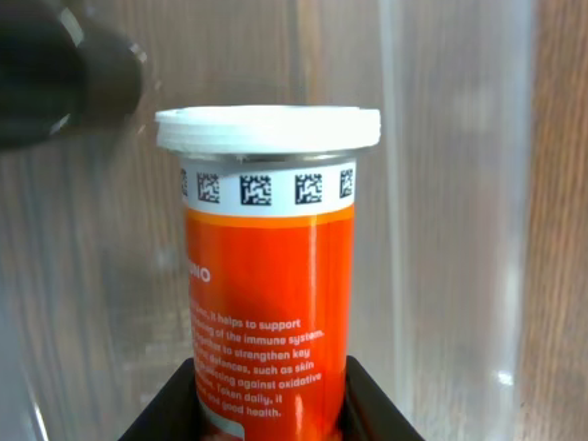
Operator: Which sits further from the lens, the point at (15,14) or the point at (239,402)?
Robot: point at (15,14)
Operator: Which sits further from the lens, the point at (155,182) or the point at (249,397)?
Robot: point at (155,182)
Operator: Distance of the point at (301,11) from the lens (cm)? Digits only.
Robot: 13.8
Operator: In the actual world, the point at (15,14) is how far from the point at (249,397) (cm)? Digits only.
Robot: 13.6
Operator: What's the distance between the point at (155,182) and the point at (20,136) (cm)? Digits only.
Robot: 4.6
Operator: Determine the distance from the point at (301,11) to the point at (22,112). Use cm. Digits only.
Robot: 9.6
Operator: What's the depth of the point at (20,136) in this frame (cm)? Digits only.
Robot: 13.8
